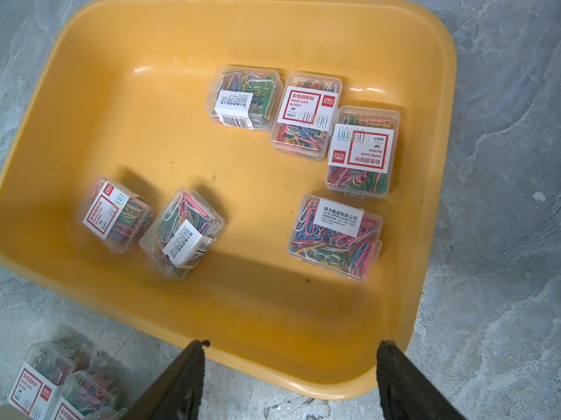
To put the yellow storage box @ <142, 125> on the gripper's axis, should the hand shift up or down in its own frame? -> up
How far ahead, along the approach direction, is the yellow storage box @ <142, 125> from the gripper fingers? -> ~234 mm
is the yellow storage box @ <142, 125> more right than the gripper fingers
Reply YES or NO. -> NO
